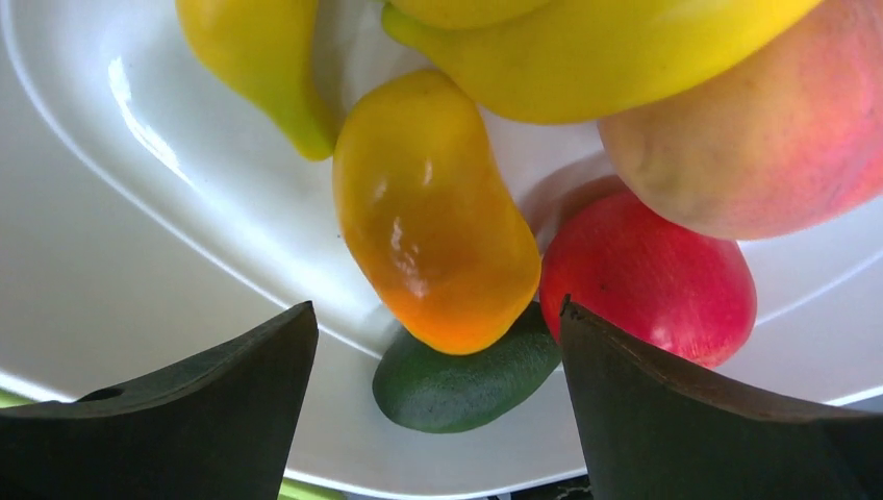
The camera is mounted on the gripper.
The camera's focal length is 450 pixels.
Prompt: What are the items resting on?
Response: A smooth white dish or tray

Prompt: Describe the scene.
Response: Two dark gripper fingers reach over a white dish holding several smooth, fruit-like items. An orange-yellow mango-like piece sits in the middle, touching a dark green one below it. A red piece and a pinkish-orange one are on the right, with yellow pieces along the top.

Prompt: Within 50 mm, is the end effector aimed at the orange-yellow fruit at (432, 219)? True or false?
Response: true

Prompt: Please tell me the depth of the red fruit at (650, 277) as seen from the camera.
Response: approx. 151 mm

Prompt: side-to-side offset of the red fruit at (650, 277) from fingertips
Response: right: 72 mm

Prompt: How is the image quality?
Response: Slightly soft, with shiny highlights

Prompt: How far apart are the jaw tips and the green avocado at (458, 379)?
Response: approx. 69 mm

